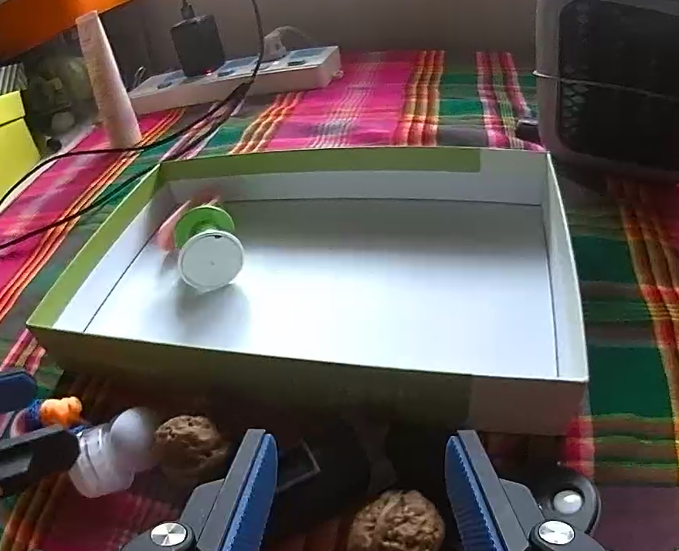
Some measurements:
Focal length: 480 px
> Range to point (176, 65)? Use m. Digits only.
0.660
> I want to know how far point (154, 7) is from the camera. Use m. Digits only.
0.604
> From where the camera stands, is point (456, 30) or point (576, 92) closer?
point (576, 92)
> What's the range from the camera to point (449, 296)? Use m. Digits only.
0.212
